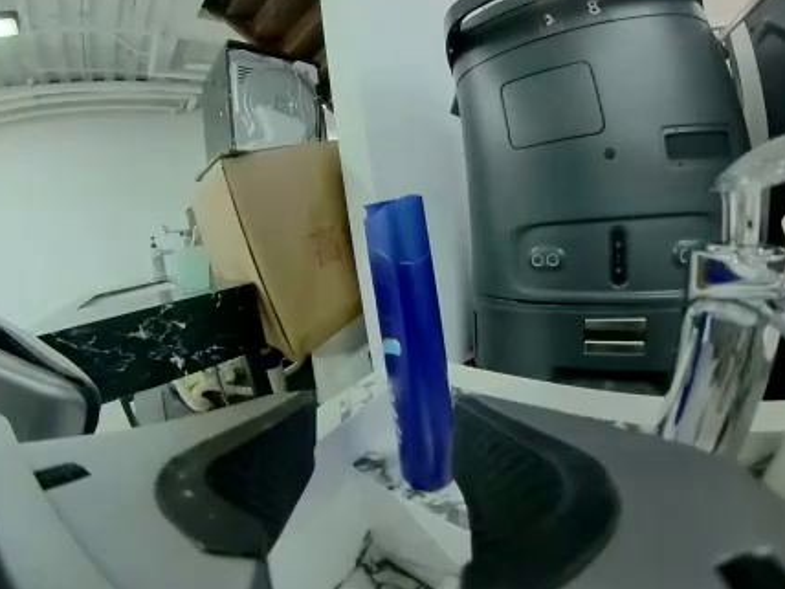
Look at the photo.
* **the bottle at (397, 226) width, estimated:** 30 mm.
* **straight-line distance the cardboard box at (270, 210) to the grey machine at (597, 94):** 618 mm.
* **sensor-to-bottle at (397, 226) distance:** 127 mm.
